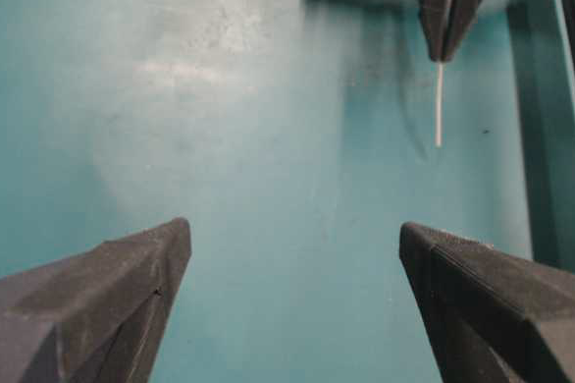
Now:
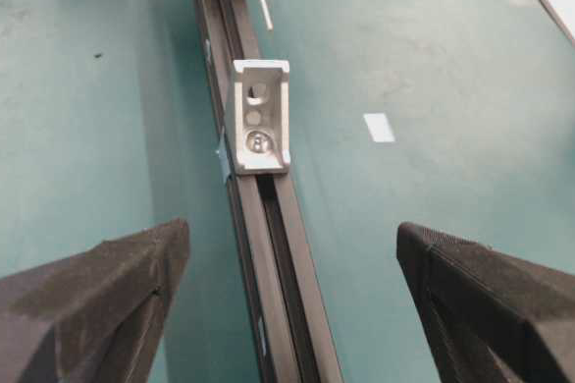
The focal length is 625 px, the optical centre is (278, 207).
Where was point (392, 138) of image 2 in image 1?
out of view
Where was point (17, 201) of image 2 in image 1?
hidden
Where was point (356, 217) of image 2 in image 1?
out of view
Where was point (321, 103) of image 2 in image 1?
out of view
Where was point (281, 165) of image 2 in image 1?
out of view
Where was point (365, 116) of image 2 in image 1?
out of view
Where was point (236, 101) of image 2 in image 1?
out of view
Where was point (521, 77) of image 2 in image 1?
out of view
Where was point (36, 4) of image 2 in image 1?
[435, 76]
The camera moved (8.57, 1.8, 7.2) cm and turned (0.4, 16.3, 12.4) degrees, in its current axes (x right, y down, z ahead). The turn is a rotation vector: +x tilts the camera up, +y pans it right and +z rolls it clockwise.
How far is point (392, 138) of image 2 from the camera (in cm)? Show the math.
Same point in image 1: out of view, so can't triangulate
Depth by eye: about 28.3 cm
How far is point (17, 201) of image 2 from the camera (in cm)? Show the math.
Same point in image 1: hidden, so can't triangulate
Depth by eye: about 23.4 cm
